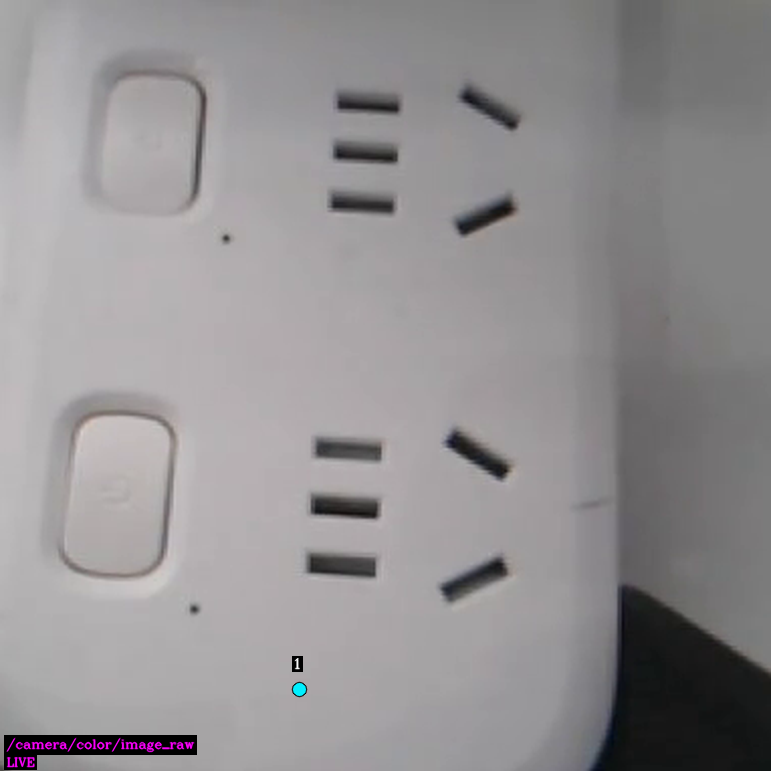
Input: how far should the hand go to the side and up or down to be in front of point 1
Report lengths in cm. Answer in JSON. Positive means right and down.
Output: {"right_cm": 0.1, "down_cm": -1.4}
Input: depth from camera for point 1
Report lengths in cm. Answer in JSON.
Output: {"value_cm": 9.8}
